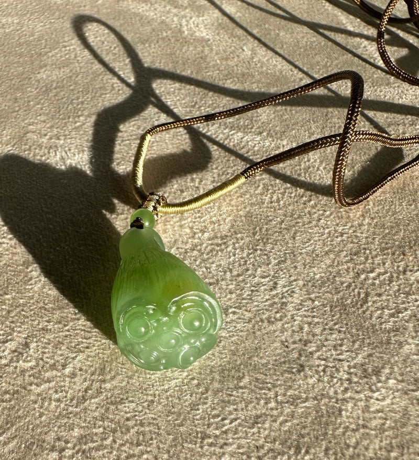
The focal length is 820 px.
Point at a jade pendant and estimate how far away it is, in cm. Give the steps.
Location: (160, 303)
Edge pixels: (132, 215), (182, 368)
Apparent span = sqrt((182 - 132)^2 + (368 - 215)^2) = 161 px
Actual span: about 3.4 cm
Depth = focal length * actual span / apparent span = 820 * 3.4 / 161 = 17.3 cm
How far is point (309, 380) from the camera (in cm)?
18.5
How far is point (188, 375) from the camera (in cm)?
18.3
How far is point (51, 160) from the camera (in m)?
0.226
